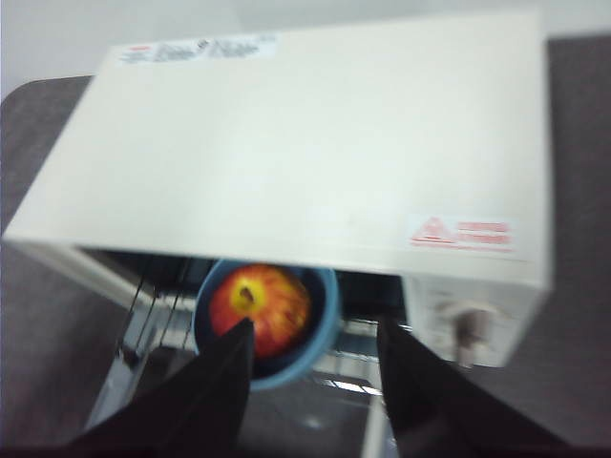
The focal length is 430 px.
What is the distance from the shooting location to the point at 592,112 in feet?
1.551

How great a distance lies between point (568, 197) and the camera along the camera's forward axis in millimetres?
432

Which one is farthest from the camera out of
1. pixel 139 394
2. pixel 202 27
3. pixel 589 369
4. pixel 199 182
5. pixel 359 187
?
pixel 202 27

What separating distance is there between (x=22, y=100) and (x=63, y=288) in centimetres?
41.7

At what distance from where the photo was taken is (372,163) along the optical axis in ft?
0.837

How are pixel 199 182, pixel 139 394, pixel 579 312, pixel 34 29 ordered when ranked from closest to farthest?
pixel 199 182, pixel 579 312, pixel 139 394, pixel 34 29

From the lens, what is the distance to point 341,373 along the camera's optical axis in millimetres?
399

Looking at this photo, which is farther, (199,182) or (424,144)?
(199,182)

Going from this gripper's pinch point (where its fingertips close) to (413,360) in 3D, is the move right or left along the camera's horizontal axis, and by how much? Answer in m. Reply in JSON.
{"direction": "right", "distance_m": 0.021}

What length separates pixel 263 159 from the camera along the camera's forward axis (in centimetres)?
27.7

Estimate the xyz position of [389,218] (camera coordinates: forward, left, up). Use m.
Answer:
(0.235, -0.042, 0.005)

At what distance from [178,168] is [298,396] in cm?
23.6

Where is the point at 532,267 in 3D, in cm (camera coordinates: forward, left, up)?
(20.6, -10.4, -1.9)

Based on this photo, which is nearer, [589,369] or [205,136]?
[205,136]

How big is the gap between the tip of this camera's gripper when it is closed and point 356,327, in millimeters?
240

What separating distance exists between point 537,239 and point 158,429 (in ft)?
0.646

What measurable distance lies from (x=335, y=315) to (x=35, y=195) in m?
0.232

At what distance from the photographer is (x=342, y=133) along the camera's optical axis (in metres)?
0.272

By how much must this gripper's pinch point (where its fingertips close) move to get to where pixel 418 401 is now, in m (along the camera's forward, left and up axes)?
(-0.038, -0.020, -0.005)

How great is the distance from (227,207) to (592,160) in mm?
388

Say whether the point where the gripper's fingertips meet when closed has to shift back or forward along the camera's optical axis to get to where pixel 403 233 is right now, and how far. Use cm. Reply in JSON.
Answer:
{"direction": "forward", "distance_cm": 10.6}

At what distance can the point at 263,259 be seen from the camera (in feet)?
0.803

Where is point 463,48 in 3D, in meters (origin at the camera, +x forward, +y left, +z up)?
(0.279, -0.097, 0.116)

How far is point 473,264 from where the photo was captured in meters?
0.213

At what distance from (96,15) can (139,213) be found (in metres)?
0.488

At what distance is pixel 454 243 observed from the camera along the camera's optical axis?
0.721 ft

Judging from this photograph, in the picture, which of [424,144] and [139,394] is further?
[139,394]
